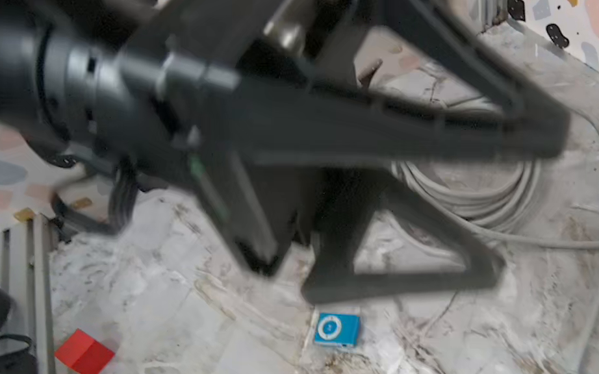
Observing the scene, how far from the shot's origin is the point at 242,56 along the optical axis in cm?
10.8

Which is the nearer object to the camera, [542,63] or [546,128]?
[546,128]

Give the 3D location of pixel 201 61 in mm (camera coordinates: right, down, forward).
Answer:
(-20, -25, 111)

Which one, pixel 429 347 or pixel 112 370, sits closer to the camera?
pixel 429 347

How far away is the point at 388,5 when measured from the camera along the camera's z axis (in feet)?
0.403

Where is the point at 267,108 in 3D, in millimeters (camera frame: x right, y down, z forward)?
(-6, -15, 105)

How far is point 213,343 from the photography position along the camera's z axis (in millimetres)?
452

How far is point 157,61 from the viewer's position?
11.9cm

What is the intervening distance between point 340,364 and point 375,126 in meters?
0.334

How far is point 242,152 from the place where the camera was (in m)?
0.117

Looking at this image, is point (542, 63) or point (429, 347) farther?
point (542, 63)

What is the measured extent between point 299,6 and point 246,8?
0.013m

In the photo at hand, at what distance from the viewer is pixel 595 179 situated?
1.383 ft

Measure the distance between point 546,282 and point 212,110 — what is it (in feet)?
1.212

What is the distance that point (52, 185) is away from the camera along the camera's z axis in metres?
0.673

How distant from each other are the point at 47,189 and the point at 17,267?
10.2 cm

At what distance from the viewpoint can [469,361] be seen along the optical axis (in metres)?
0.344

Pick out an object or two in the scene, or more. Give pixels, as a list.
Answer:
- coiled white cable (470, 194)
